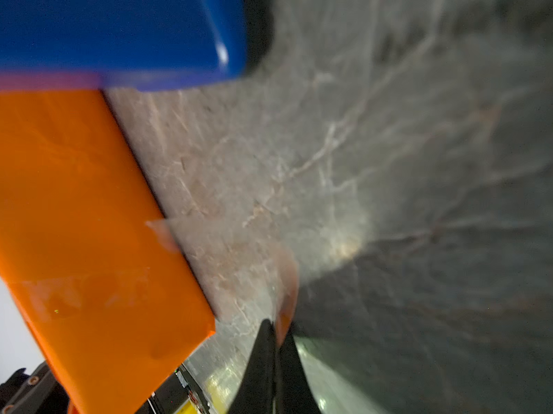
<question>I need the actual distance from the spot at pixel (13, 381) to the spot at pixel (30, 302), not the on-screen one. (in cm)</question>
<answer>approximately 17.5cm</answer>
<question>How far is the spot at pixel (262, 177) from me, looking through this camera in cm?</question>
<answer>approximately 6.9cm</answer>
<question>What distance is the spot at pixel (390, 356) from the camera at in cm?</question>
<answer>approximately 6.2cm</answer>
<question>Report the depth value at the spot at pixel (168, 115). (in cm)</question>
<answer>approximately 9.6cm</answer>
